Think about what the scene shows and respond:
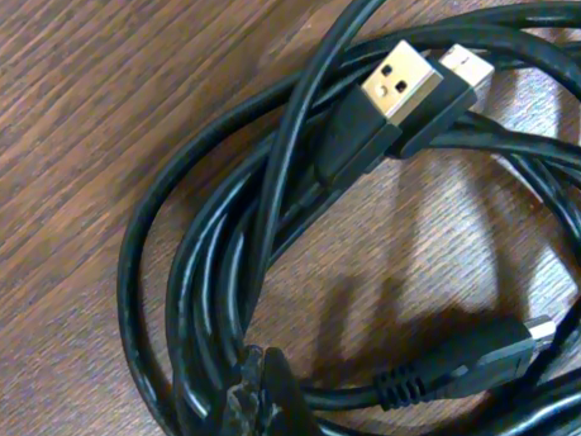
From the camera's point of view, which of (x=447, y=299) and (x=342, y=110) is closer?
(x=342, y=110)

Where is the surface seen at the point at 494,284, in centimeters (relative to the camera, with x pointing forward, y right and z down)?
(12.8, 6.2, 2.0)

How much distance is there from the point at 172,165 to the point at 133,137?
0.62 inches

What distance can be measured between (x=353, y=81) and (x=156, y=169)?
58 millimetres

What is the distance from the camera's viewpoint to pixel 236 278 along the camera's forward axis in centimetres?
9.7

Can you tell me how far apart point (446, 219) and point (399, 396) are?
0.171 ft

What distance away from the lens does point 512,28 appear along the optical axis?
3.95 inches

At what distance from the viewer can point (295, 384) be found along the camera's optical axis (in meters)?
0.074

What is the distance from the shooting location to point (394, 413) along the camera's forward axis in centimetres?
12.8

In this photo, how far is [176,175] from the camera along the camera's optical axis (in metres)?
0.108

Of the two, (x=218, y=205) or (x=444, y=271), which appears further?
(x=444, y=271)

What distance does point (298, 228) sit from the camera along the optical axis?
0.100m

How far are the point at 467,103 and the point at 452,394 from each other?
0.256 feet

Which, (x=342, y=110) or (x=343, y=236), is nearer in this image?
(x=342, y=110)

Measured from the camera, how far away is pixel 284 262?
12.0 centimetres

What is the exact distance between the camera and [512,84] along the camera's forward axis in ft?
0.401

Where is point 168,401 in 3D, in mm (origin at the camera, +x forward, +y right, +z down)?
(118, -36, 54)

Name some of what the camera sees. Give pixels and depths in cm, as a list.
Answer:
- gold-faced USB plug (395, 89): 8.4 cm
